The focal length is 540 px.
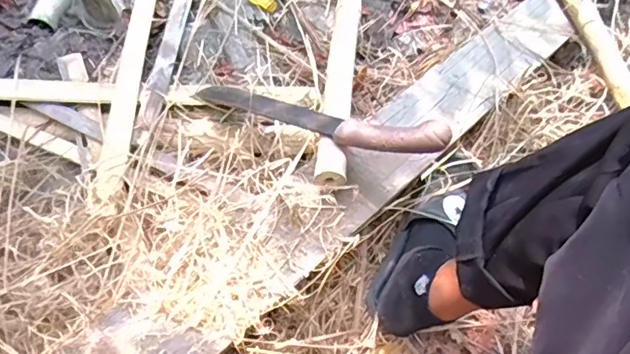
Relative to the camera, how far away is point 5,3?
93.3 centimetres

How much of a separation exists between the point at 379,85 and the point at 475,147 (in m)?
0.19

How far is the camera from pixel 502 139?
2.603ft

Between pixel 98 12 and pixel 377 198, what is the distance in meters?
0.60

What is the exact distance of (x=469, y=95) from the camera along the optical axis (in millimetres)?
767

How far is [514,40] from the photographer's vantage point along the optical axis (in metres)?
0.84

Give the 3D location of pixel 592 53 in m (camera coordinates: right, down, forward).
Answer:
(0.445, -0.199, 0.859)

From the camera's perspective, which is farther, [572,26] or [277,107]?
[572,26]

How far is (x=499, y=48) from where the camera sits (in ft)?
2.69

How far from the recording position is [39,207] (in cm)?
73.2

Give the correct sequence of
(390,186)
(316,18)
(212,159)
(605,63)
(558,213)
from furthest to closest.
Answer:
(316,18) → (605,63) → (212,159) → (390,186) → (558,213)

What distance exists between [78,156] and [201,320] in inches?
14.53

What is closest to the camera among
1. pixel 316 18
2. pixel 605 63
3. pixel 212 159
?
pixel 212 159

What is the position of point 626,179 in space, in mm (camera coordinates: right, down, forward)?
(220, 2, 378)

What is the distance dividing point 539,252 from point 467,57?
15.90 inches

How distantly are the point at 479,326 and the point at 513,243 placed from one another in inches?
10.85

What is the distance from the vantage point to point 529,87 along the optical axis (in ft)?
2.62

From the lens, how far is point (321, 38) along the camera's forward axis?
0.93 metres

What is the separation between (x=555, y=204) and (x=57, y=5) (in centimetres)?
86.7

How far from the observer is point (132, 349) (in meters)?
0.54

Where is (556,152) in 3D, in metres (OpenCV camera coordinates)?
(0.233, -0.024, 0.518)

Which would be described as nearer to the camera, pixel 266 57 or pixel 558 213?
pixel 558 213

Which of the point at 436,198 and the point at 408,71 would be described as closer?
the point at 436,198
